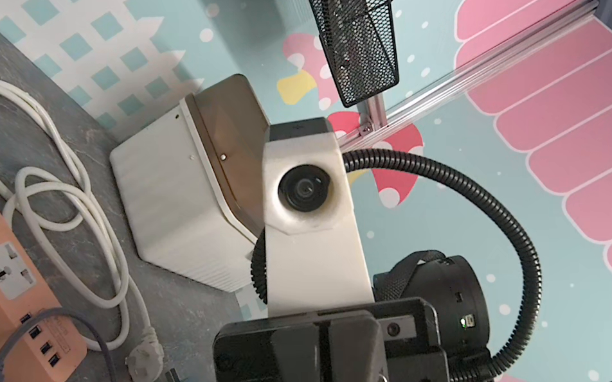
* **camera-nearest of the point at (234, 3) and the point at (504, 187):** the point at (234, 3)
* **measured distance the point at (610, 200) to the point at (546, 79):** 27 cm
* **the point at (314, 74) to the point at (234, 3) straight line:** 21 cm
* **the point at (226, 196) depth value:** 52 cm
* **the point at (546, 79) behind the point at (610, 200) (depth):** 14 cm
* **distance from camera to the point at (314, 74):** 80 cm
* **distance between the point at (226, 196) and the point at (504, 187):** 58 cm
